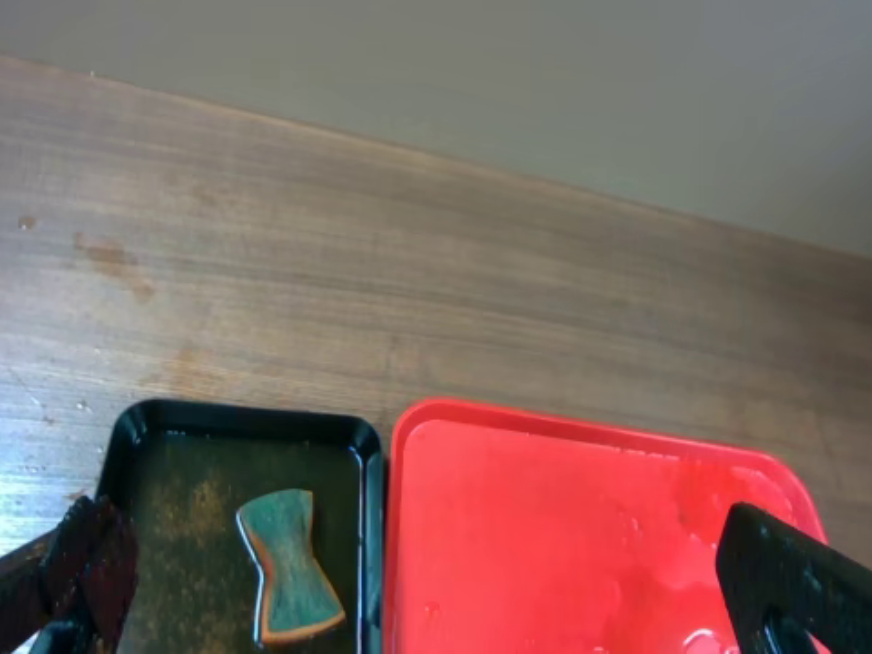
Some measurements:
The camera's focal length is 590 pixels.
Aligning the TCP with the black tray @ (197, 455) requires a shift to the left.
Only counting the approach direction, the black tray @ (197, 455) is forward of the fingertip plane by 278 millimetres.
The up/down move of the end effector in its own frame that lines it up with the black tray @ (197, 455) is 203 millimetres down.
